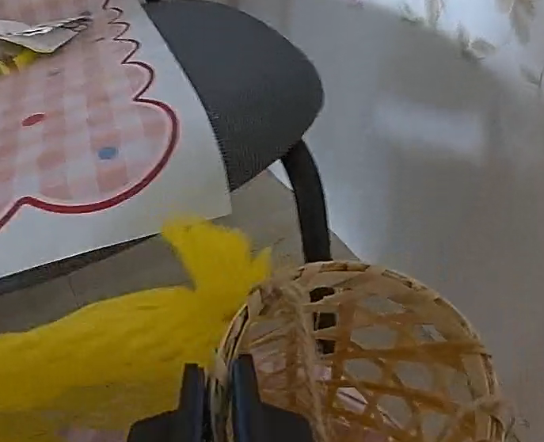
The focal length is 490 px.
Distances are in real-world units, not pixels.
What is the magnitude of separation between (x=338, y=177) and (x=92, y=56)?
489mm

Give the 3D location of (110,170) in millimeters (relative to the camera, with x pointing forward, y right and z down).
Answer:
(234, -80, -26)

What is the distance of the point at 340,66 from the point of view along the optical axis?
651 millimetres

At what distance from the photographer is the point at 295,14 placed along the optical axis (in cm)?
69.1

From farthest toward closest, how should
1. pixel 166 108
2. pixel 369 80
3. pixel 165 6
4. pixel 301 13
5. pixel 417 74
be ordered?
pixel 301 13, pixel 369 80, pixel 417 74, pixel 165 6, pixel 166 108

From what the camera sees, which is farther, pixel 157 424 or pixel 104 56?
pixel 104 56

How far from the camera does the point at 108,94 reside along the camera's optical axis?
29.1cm

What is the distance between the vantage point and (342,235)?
32.83 inches

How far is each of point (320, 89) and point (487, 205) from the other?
303mm

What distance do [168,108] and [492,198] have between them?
380mm

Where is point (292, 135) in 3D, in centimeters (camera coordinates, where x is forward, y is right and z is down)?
(27.3, 1.2, -4.8)

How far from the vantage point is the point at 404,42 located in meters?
0.526

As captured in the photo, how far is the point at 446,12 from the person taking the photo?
0.451 meters

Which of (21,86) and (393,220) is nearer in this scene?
(21,86)

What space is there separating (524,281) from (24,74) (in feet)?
1.750

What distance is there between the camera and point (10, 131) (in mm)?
272

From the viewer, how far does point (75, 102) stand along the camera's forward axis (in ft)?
0.950

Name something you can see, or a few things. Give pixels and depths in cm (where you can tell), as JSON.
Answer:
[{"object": "woven basket", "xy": [378, 367]}, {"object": "flowered wallpaper wall", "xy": [419, 107], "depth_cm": 54.9}]
